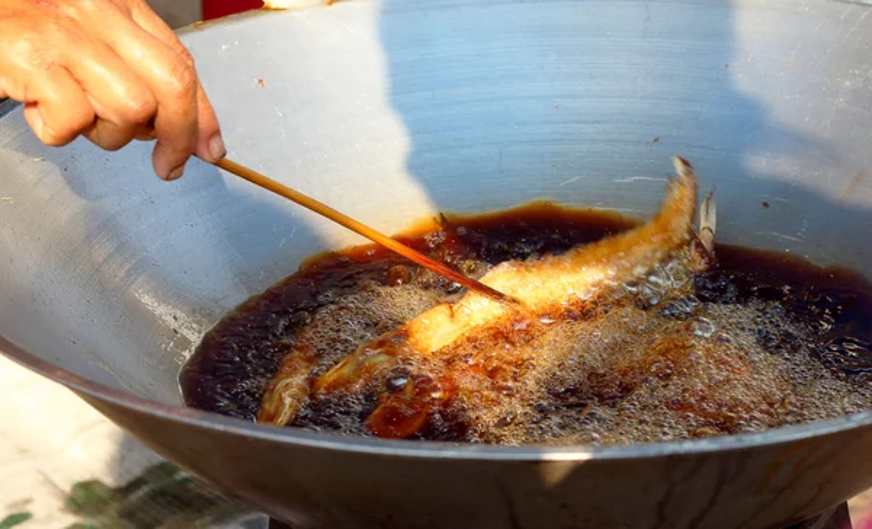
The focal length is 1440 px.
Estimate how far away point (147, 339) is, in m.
1.047
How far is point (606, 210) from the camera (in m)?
1.228
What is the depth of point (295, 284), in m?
1.152
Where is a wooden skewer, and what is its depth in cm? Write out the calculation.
Location: (361, 228)
Edge pixels: (218, 162), (518, 301)
Size in pixels = √((518 − 218)² + (301 − 162)²) = 331 px
True size ≈ 22.0 cm
Depth = focal length × true size / size in pixels = 1440 × 22.0 / 331 = 95.7 cm
